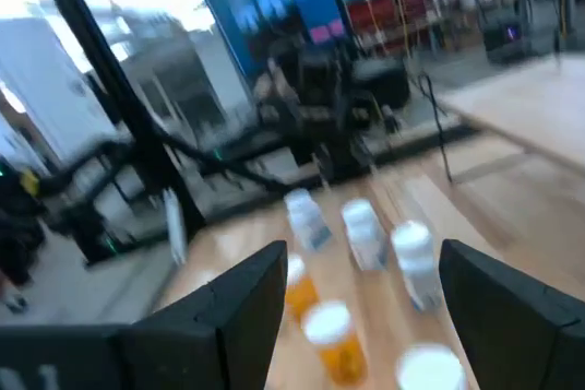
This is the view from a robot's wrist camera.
**Suppose a hand presses on the camera-view right side of the white bottle at (x=412, y=240) and shoves it sideways; will the white bottle at (x=412, y=240) go away from the gripper or toward the gripper?**
toward the gripper

**Sharing only one half of the picture, left or right, which half would mostly show the white bottle at (x=412, y=240)?**
right

